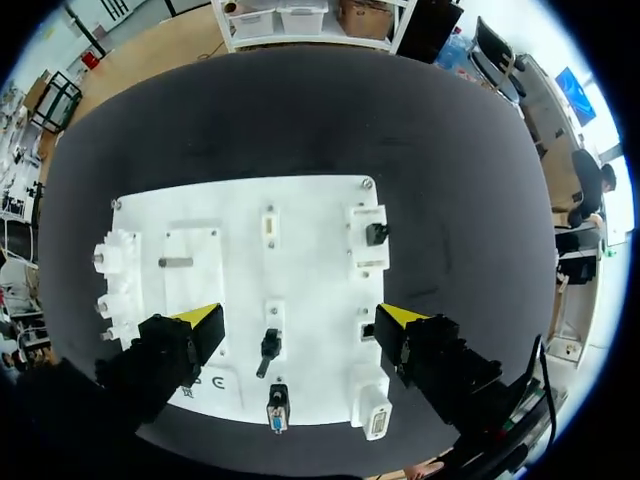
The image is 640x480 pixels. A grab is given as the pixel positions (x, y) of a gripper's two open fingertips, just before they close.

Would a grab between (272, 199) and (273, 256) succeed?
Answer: Yes

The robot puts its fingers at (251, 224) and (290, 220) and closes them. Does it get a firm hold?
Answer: Yes

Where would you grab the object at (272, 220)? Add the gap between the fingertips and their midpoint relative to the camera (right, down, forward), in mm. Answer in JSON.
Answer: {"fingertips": [[251, 227], [290, 226]], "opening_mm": 32, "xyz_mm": [-31, -5, 174]}

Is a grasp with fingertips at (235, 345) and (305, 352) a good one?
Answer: Yes

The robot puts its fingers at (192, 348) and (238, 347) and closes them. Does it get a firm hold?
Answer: No

